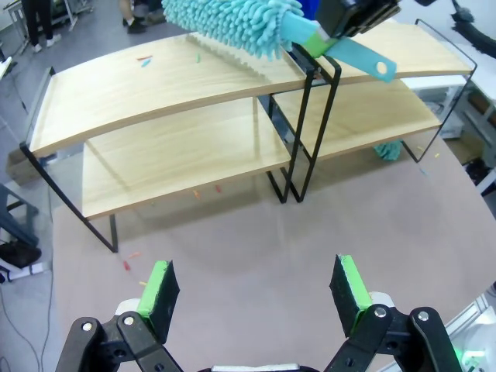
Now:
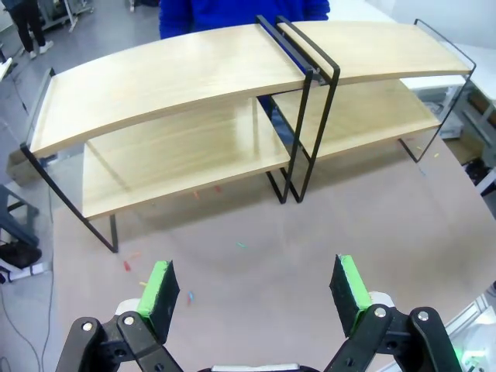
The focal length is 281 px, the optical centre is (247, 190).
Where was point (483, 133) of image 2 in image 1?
[484, 133]
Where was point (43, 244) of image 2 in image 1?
[42, 244]
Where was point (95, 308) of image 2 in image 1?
[95, 308]
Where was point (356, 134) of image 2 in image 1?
[357, 134]
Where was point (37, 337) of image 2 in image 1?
[37, 336]
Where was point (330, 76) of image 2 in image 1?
[331, 75]
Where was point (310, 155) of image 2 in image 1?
[311, 155]
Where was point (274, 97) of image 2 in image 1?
[275, 96]
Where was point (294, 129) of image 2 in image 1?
[294, 129]
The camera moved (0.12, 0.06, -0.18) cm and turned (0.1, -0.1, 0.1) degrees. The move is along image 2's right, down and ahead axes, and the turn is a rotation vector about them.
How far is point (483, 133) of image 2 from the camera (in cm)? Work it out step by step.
Match in image 1: (484, 133)
Lens distortion: too large to triangulate
Estimated depth ≈ 173.0 cm
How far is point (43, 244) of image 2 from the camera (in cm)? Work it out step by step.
Match in image 1: (42, 244)
Lens distortion: too large to triangulate
Estimated depth ≈ 133.6 cm
